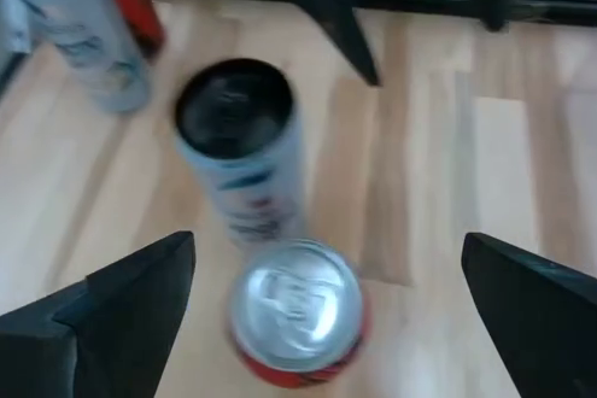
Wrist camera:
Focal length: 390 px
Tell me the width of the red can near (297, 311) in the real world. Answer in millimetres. ~55 mm
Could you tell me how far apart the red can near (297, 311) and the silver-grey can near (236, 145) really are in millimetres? ~74 mm
